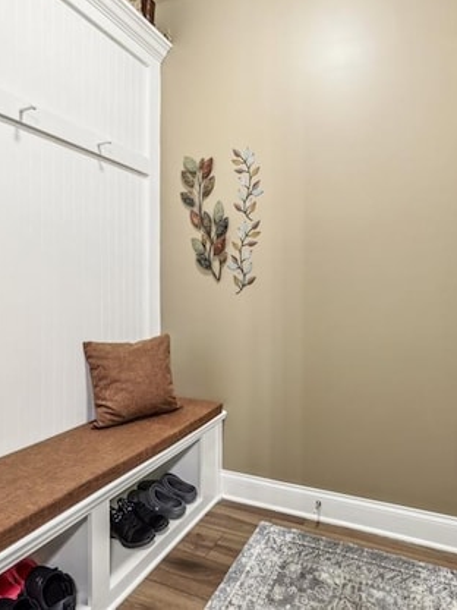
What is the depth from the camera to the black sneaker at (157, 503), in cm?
187.3
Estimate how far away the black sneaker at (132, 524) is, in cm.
167.1
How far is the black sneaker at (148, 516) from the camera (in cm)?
176.1
